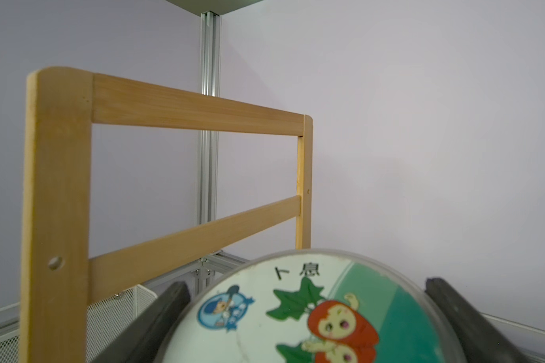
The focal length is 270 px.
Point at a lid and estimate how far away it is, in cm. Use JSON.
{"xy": [312, 317], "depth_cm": 7.8}
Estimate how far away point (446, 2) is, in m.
0.393
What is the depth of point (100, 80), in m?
0.122
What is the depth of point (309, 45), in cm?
51.2
